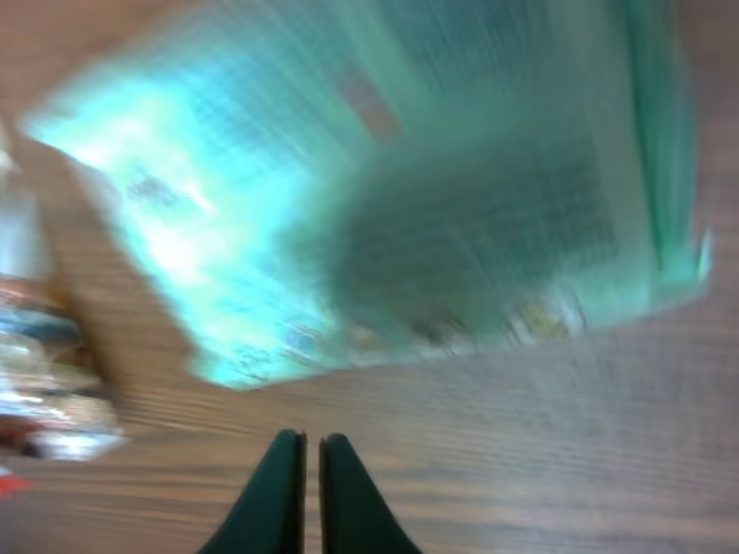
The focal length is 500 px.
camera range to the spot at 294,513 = 7 centimetres.
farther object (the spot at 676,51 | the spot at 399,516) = The spot at 399,516.
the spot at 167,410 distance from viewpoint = 16 centimetres.
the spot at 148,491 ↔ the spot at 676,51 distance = 21 centimetres.
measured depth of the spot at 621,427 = 12 centimetres.
